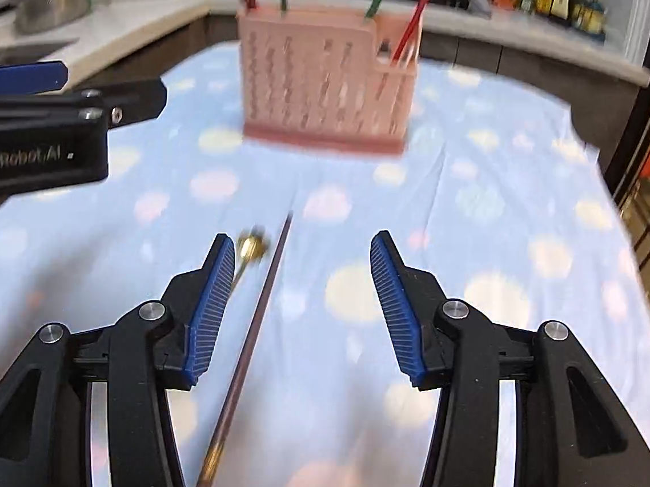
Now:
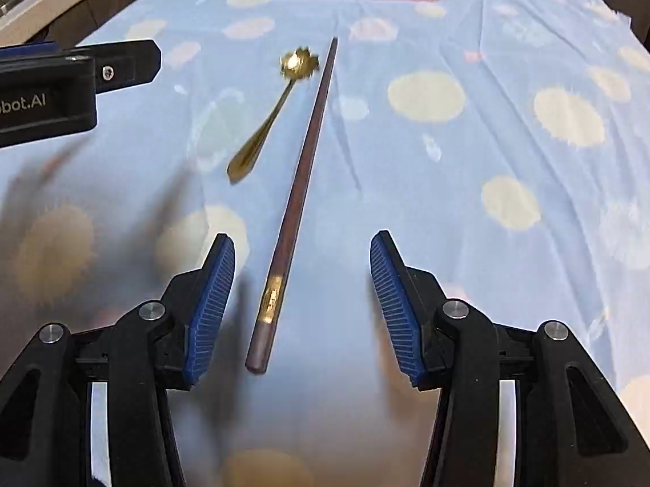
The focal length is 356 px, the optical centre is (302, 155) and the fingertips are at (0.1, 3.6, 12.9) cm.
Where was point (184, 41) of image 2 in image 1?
[154, 190]
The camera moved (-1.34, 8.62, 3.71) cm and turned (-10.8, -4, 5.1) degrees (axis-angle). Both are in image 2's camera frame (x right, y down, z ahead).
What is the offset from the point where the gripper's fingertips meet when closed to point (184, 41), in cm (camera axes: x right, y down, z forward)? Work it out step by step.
Same point in image 1: (154, 190)
Lens distortion: too large to triangulate
Depth by eye ~ 30.4 cm
Right of the camera ~ -10.8 cm
Down from the camera ~ -10.6 cm
Offset = (right, down, depth) - fingertips = (-10.8, -10.6, 30.4) - (0.1, 3.6, 12.9) = (-10.9, -14.2, 17.5) cm
Would closing now pinch that exact spot? no
